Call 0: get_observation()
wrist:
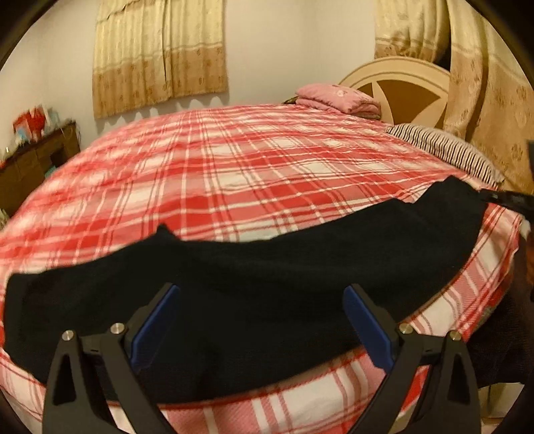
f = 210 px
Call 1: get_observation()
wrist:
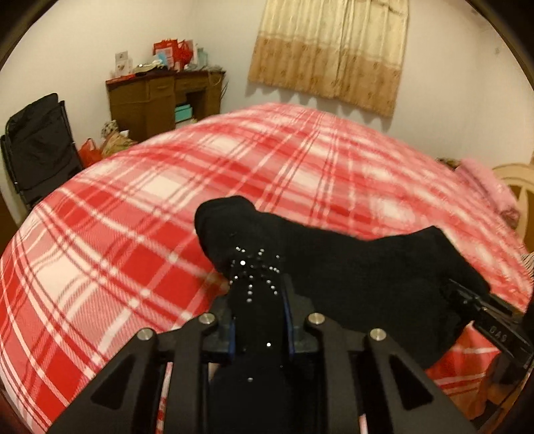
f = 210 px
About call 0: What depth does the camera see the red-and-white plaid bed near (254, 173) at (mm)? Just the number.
357

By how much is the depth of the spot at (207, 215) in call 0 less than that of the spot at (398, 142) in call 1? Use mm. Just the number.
721

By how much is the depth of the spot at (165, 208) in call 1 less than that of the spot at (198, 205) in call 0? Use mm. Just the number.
76

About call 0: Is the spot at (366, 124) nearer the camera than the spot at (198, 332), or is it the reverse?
spot at (198, 332)

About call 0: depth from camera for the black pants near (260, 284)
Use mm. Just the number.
173

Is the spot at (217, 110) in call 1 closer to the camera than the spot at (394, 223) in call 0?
no

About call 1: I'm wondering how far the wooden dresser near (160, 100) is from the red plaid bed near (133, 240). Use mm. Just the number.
1585

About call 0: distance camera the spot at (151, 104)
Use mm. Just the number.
1680

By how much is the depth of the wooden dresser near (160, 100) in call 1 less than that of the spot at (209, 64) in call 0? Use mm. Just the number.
354

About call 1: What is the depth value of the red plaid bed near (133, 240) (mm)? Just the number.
162

